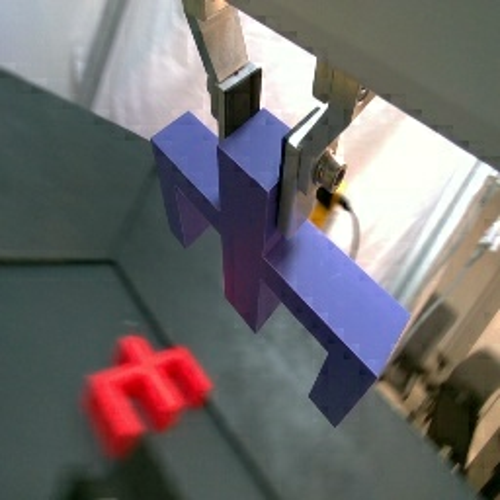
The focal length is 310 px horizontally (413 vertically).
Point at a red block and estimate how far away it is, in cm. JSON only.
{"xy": [159, 385], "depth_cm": 39.6}
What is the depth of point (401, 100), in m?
0.067
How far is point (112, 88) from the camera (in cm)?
79.8
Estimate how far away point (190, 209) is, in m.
0.213
